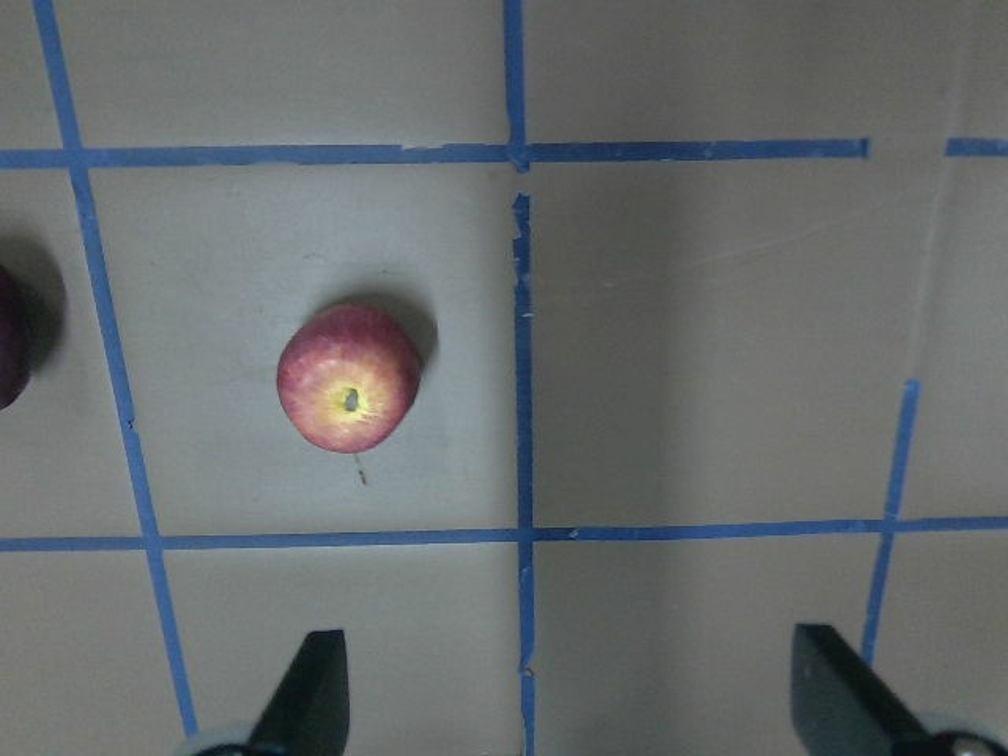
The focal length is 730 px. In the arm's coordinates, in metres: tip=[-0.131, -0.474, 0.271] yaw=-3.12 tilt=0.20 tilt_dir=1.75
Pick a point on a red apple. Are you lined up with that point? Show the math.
Red apple: pixel (348, 370)
Spot straight below the gripper: (516, 333)
Gap right in the image ≈ -0.087 m
Gap up in the image ≈ -0.002 m
Image right, in the arm's axes = (cos(yaw), sin(yaw)) = (cos(-3.12), sin(-3.12)) = (-1.000, -0.022)
Image up, in the arm's axes = (-sin(yaw), cos(yaw)) = (0.022, -1.000)
Move = gap right · image right + gap up · image up = -0.087 · (-1.000, -0.022) + (-0.002) · (0.022, -1.000) = (0.087, 0.004) m
New position = tip + move = (-0.131, -0.474) + (0.087, 0.004) = (-0.044, -0.470) m
Length of the move = √(0.087² + 0.004²) = 0.087 m
Lined up (within 0.02 m)? 0.087 ≥ 0.02, so no
